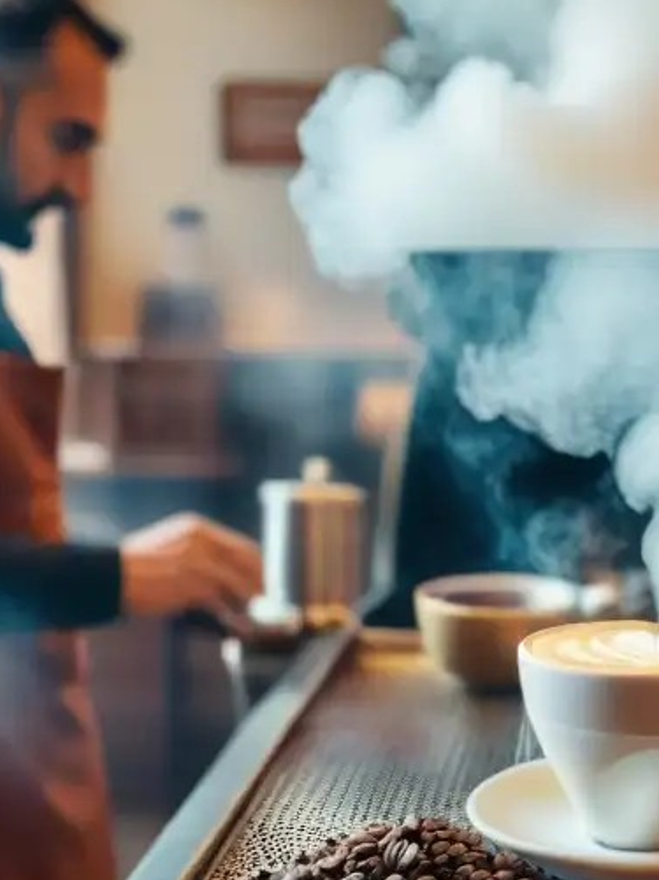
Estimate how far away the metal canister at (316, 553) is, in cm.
172.6
